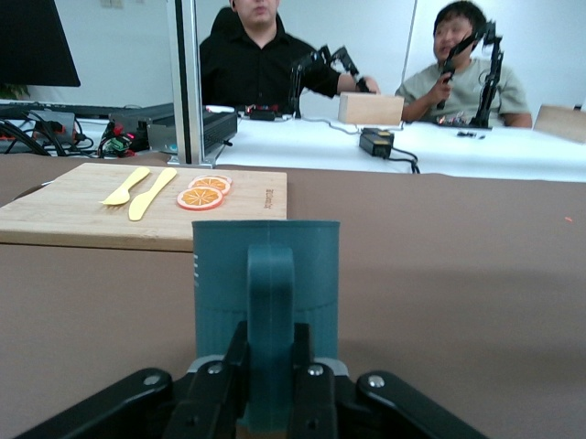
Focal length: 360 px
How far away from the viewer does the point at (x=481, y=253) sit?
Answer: 40.6 centimetres.
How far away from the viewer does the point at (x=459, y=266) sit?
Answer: 37.8 centimetres.
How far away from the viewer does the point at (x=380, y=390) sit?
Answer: 10.6 centimetres.
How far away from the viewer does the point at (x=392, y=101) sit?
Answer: 114.2 centimetres.
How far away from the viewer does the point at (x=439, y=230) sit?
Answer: 45.3 centimetres.
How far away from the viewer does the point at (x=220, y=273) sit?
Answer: 15.8 centimetres.
